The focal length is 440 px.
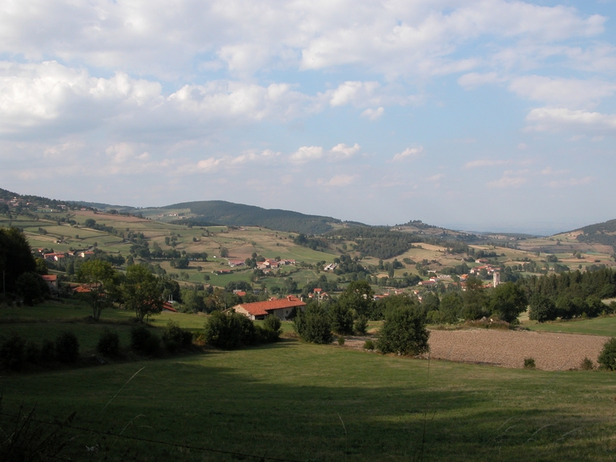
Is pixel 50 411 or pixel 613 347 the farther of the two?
pixel 613 347

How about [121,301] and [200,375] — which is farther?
[121,301]

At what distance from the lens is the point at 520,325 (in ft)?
234

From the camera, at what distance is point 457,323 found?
72.8 m

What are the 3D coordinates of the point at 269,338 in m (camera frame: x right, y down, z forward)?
(-4.21, 11.67, 47.47)

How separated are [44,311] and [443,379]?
40.1 metres

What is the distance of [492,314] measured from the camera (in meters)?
73.0

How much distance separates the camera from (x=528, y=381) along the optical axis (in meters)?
24.3

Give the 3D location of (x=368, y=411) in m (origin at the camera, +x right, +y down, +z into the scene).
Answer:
(1.99, 5.91, 14.39)

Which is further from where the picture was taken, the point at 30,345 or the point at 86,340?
the point at 86,340

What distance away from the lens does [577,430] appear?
33.4ft

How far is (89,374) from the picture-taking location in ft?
75.4

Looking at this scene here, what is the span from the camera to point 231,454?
884 centimetres

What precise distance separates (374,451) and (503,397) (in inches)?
371

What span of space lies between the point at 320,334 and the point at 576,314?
5527cm

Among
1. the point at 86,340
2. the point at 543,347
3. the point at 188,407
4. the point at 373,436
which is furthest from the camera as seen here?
the point at 543,347

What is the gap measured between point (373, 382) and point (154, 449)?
16.7m

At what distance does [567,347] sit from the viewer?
48.1 meters

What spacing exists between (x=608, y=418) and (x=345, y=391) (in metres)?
10.5

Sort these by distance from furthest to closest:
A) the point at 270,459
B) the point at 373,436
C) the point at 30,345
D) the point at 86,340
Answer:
the point at 86,340
the point at 30,345
the point at 373,436
the point at 270,459

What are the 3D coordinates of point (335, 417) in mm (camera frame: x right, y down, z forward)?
(837, 5639, 13266)

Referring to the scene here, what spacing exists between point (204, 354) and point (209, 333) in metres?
3.91

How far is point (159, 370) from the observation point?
86.4ft
